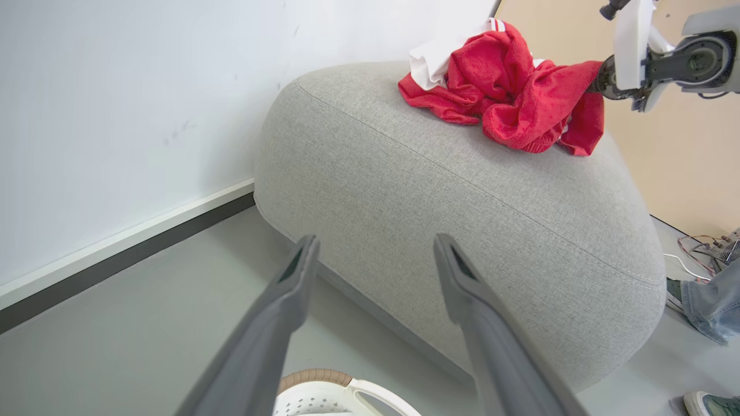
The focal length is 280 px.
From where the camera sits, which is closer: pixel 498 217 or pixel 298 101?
pixel 498 217

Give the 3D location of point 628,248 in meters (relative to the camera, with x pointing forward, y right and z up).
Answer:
(0.276, 0.263, -0.028)

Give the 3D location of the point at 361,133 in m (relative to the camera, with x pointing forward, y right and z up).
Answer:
(0.334, -0.011, 0.104)

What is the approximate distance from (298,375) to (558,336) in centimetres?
26.5

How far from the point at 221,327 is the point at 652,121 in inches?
63.54

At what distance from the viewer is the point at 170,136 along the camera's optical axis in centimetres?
40.2

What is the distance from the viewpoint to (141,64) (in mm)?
323

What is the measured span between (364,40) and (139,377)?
0.74 metres

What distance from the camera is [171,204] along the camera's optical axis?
18.26 inches

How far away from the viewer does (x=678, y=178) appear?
43.95 inches

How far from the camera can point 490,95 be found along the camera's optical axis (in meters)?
0.33

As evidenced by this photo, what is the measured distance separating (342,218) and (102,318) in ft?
1.22

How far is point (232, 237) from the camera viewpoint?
21.76 inches

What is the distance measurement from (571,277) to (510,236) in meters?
0.07

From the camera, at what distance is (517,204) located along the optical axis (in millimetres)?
289

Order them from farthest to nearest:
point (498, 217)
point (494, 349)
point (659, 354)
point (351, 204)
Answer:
point (659, 354), point (351, 204), point (498, 217), point (494, 349)

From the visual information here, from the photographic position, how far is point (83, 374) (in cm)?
32.5

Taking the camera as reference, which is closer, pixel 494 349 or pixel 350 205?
pixel 494 349

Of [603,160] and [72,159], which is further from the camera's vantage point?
[603,160]

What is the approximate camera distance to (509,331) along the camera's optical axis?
6.3cm

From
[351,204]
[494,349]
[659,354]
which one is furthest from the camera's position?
[659,354]

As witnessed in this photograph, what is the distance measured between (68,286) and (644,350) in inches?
44.21

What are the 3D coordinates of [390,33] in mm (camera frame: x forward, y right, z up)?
(700, 52, 474)
